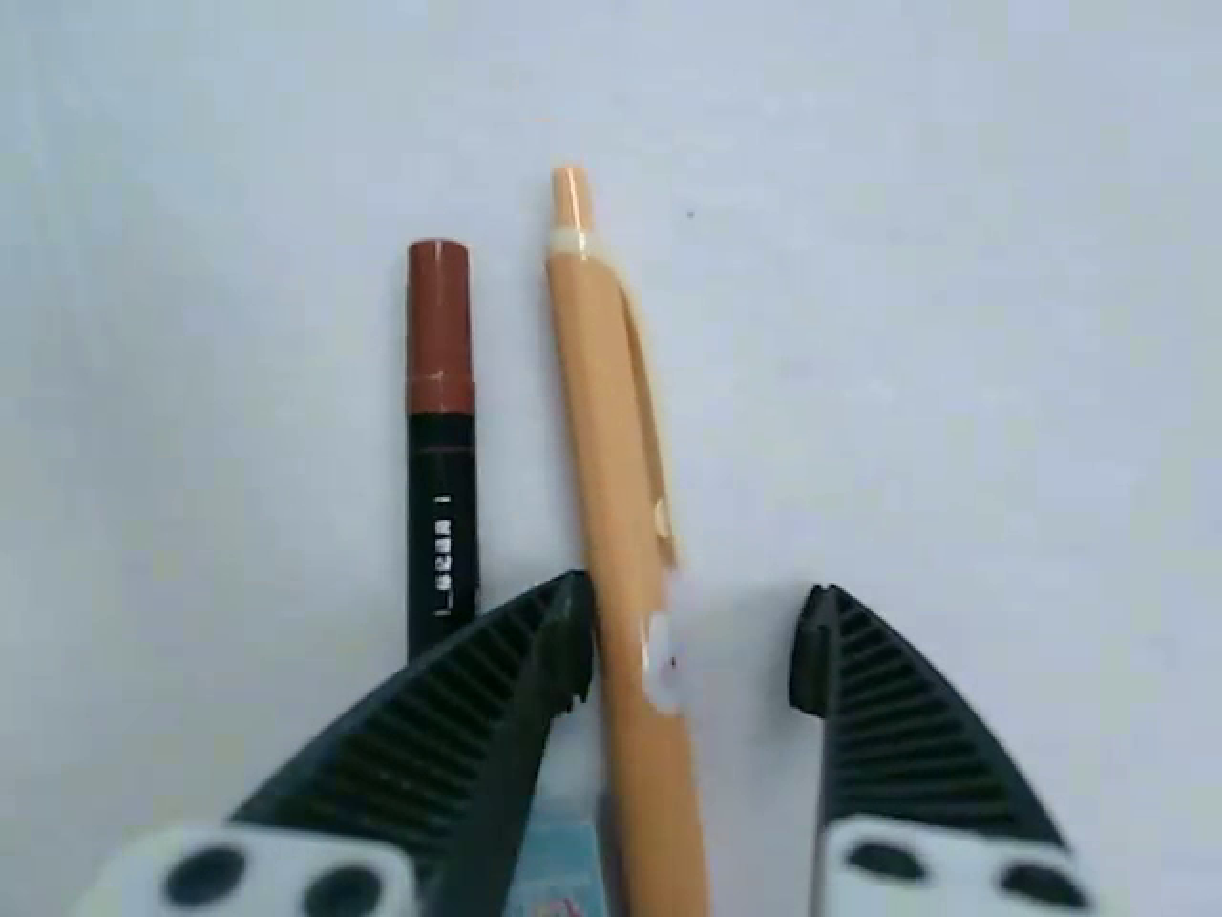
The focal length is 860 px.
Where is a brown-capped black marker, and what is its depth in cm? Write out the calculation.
Position in the image: (440, 461)
Edges: (407, 449), (474, 448)
Apparent size = √((474 − 407)² + (449 − 448)²) = 67 px
Actual size ≈ 1.1 cm
Depth = focal length × actual size / apparent size = 860 × 1.1 / 67 = 14.1 cm
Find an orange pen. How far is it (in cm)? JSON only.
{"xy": [617, 497], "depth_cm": 14.0}
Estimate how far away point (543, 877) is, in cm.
13.7
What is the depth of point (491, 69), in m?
0.15
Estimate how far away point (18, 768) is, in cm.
14.4
